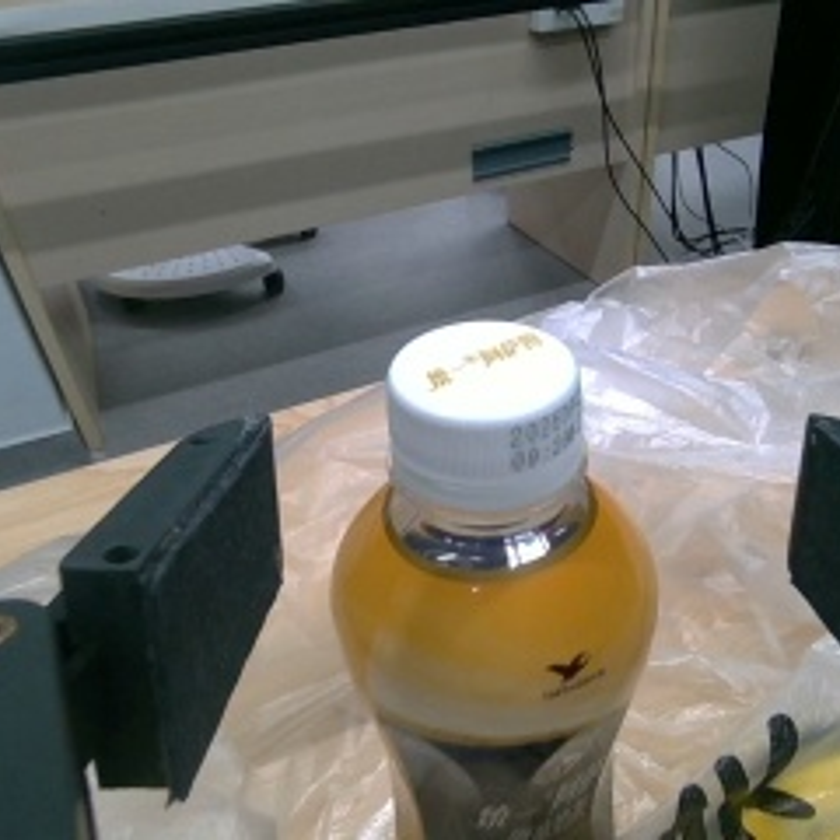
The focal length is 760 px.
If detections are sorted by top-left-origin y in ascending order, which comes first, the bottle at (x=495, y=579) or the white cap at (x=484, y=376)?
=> the white cap
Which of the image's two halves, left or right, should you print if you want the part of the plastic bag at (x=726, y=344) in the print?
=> right
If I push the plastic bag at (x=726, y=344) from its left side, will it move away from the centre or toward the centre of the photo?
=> away from the centre
